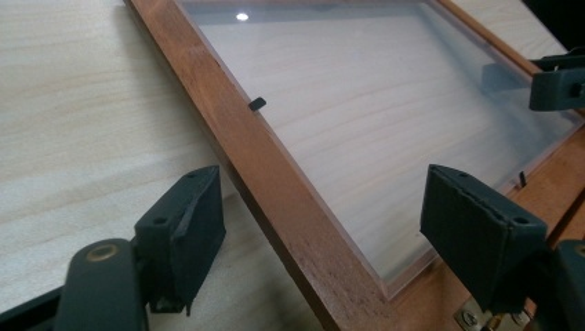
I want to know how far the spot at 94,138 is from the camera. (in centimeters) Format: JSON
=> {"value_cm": 11.1}
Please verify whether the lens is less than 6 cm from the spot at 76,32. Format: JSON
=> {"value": false}
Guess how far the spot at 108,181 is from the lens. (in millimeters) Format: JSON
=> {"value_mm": 107}
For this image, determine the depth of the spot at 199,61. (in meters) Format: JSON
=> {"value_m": 0.107}
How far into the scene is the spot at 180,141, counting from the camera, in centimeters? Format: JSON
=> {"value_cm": 12.5}
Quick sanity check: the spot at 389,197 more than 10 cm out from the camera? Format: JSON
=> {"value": true}
